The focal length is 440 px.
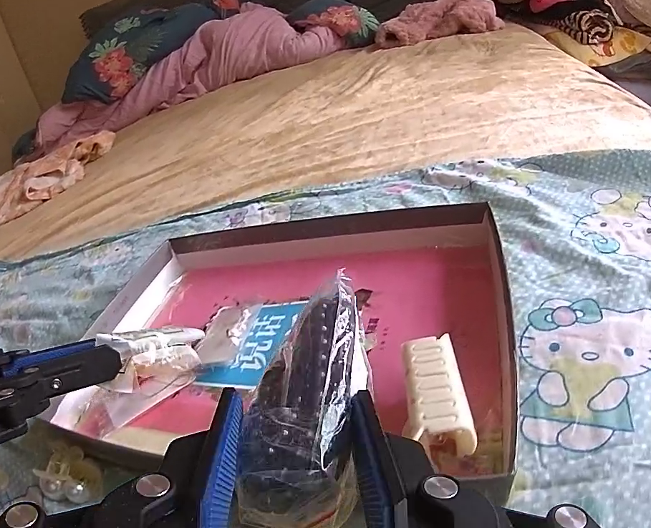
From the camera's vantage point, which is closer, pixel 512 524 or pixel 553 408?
pixel 512 524

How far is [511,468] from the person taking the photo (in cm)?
15.2

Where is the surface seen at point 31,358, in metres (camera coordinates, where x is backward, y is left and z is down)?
(-0.189, 0.153, 0.047)

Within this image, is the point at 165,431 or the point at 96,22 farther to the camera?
the point at 96,22

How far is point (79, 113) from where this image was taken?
1334 millimetres

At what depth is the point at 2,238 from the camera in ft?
2.671

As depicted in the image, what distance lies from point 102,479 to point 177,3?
2240mm

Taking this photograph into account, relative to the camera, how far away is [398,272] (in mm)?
338

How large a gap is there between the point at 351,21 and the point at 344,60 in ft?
0.820

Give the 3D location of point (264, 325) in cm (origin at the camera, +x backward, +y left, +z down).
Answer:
(-32.2, 4.5, 4.5)

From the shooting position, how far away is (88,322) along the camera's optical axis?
390mm

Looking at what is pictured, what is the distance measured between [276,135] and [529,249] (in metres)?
0.514

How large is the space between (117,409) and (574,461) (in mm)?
290

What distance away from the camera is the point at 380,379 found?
0.253m

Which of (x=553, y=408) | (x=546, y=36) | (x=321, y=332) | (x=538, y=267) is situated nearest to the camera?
(x=321, y=332)

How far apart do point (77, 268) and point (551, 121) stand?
681 mm

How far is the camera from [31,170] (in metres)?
1.035

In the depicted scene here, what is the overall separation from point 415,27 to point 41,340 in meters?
1.356

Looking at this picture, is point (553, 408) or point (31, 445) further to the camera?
point (31, 445)

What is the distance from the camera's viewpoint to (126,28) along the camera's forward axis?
1334 millimetres

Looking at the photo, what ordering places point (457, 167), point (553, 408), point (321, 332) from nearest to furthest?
point (321, 332) < point (553, 408) < point (457, 167)

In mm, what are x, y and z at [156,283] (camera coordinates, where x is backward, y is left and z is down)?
(-396, 160, 17)

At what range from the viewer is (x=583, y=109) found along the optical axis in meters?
0.555
